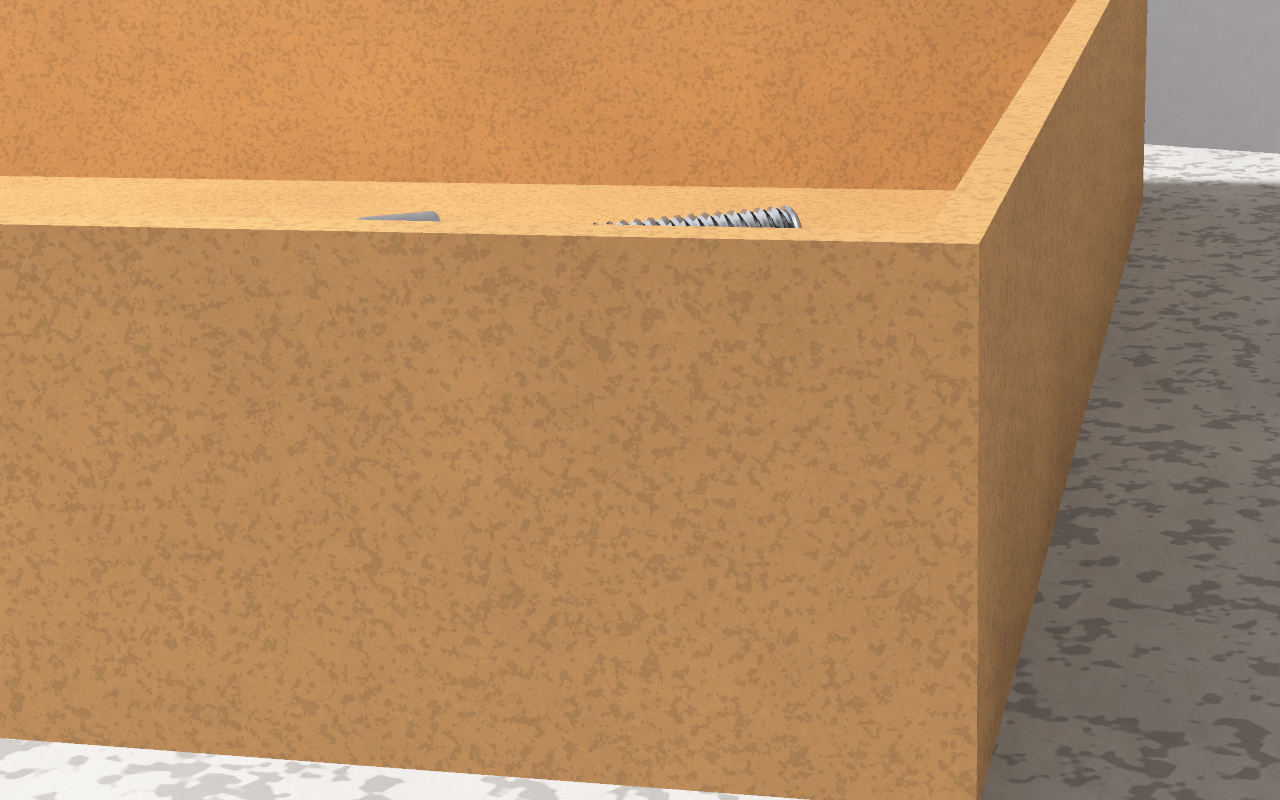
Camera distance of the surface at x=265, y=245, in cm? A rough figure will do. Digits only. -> 32
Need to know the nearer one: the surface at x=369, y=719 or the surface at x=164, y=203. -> surface at x=369, y=719
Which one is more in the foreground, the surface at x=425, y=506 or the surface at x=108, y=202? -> surface at x=425, y=506
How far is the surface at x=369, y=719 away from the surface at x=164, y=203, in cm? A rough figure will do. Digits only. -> 41
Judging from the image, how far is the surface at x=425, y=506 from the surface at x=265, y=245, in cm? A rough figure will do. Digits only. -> 4
